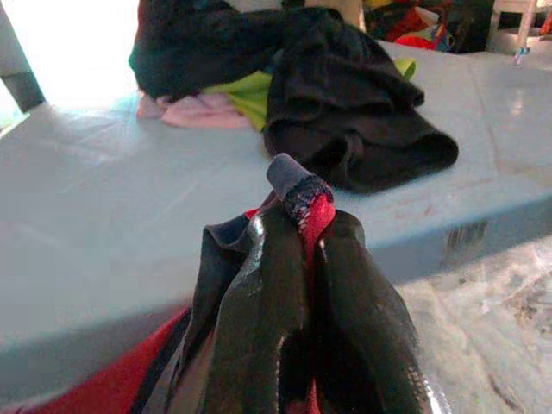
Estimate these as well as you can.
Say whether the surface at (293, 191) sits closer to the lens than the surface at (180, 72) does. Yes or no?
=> yes
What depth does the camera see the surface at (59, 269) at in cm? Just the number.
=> 20.0
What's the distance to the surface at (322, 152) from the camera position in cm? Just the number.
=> 26.0
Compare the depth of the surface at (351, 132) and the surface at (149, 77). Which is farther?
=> surface at (149, 77)
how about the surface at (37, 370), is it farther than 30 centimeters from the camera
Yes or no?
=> no
